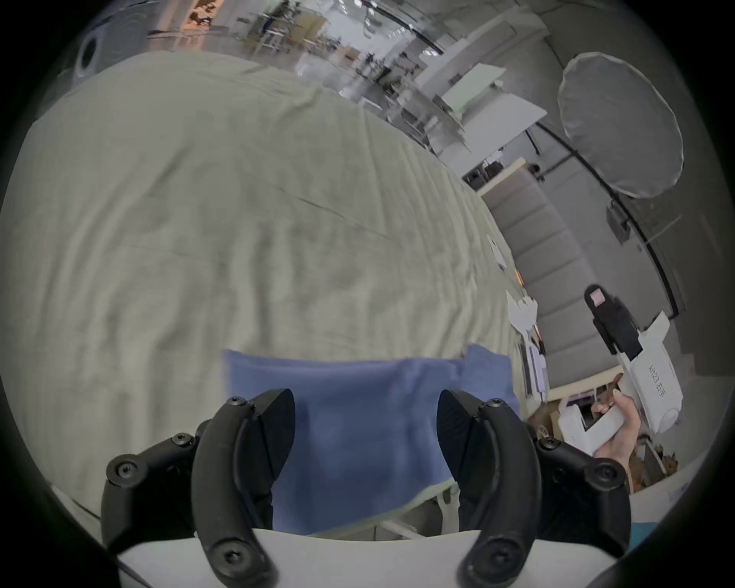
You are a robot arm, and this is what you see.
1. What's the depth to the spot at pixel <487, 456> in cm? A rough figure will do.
Roughly 5 cm.
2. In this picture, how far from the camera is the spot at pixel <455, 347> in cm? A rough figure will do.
Roughly 33 cm.
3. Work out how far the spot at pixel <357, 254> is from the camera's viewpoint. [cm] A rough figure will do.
Roughly 28 cm.
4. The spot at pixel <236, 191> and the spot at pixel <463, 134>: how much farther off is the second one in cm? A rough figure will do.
Roughly 237 cm.
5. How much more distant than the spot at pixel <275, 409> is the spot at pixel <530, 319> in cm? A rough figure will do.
Roughly 57 cm.
